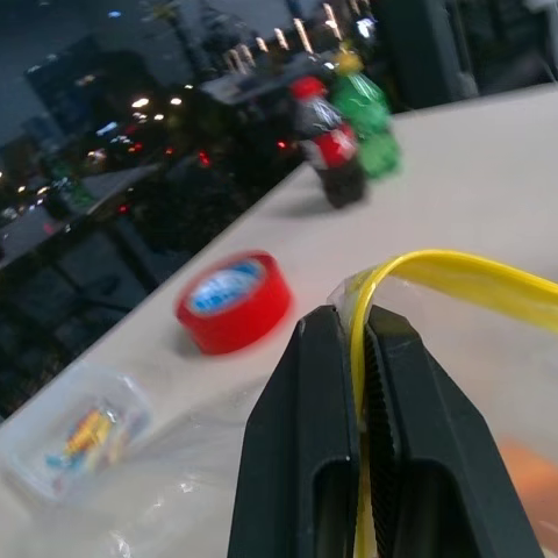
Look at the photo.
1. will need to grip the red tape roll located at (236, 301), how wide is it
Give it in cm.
~9.8 cm
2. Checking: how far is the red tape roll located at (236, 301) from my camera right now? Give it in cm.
~40.4 cm
